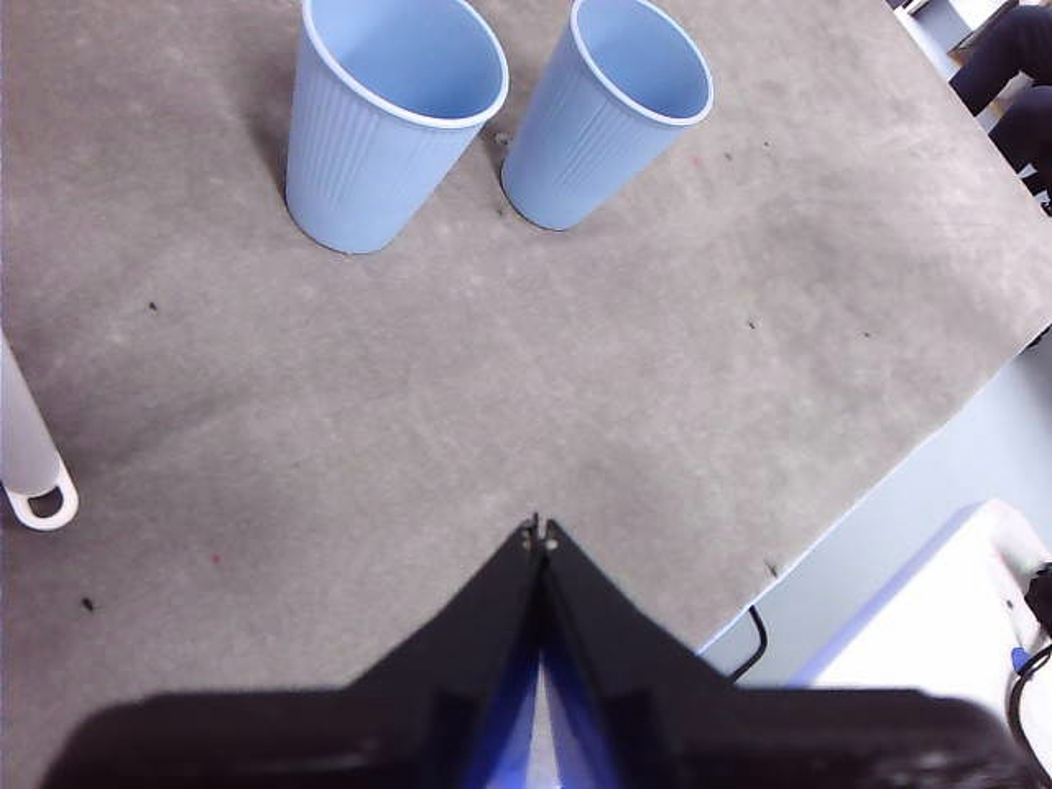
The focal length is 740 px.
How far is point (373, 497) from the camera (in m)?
0.322
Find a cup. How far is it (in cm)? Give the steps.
Position in the image: (622, 110)
Edges: (536, 88), (666, 146)
Span in pixels = √((666 - 536)² + (146 - 88)²) = 142 px
Physical span ≈ 7.2 cm
Distance = focal length × physical span / span in pixels = 740 × 7.2 / 142 = 37.5 cm
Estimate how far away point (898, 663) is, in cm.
45.3
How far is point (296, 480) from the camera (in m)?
0.310
